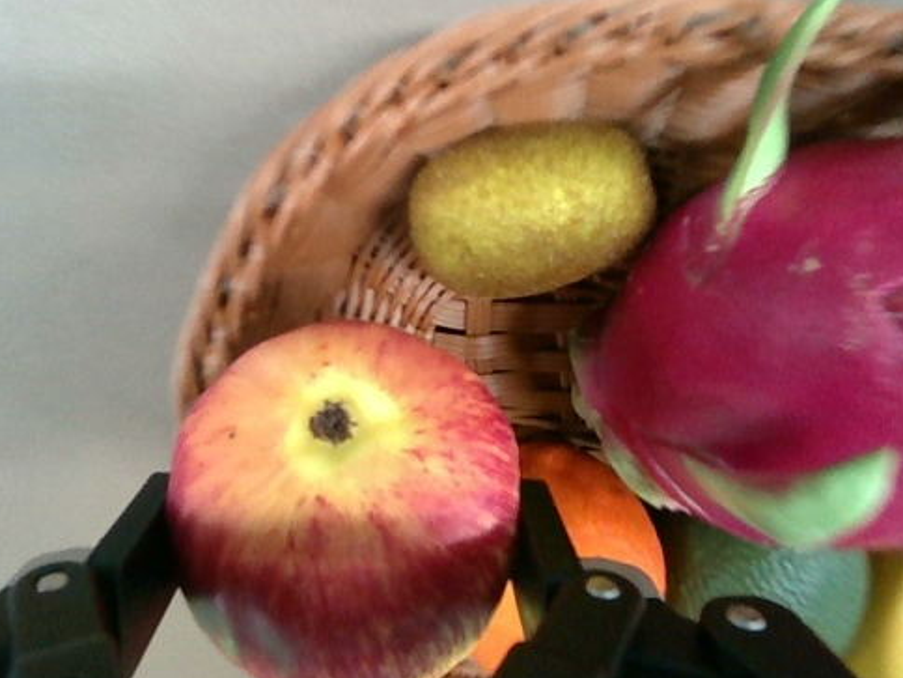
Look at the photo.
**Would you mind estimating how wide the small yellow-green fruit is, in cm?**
Approximately 4.5 cm.

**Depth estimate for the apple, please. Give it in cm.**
Approximately 11.8 cm.

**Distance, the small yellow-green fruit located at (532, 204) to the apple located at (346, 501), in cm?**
Approximately 9.4 cm.

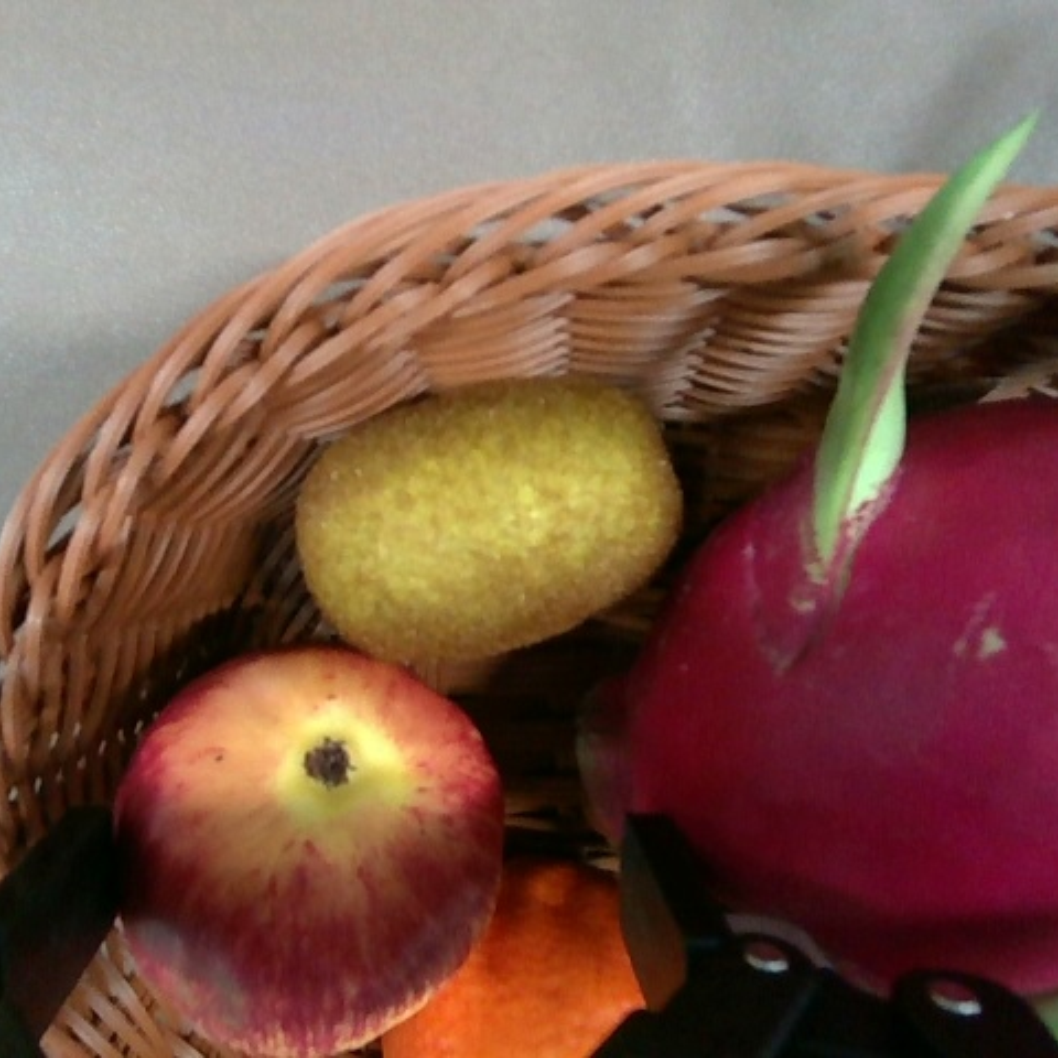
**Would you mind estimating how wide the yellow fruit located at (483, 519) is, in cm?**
Approximately 4.4 cm.

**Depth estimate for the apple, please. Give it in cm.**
Approximately 13.3 cm.

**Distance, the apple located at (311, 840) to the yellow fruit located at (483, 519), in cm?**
Approximately 5.7 cm.

